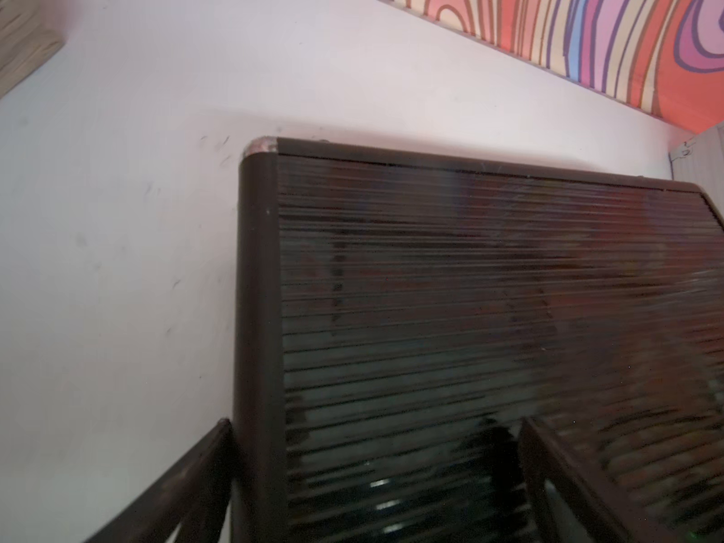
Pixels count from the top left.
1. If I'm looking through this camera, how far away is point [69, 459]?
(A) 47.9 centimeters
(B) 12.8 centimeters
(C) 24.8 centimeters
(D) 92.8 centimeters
(B) 12.8 centimeters
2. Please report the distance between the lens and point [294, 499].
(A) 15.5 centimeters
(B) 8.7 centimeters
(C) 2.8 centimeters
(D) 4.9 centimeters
(B) 8.7 centimeters
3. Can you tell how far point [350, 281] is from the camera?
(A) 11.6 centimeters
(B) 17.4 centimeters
(A) 11.6 centimeters
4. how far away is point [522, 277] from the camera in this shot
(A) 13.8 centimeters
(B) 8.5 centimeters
(A) 13.8 centimeters
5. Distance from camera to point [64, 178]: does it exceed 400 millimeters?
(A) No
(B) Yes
(A) No
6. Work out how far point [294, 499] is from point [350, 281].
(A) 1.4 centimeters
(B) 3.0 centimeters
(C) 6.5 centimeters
(C) 6.5 centimeters
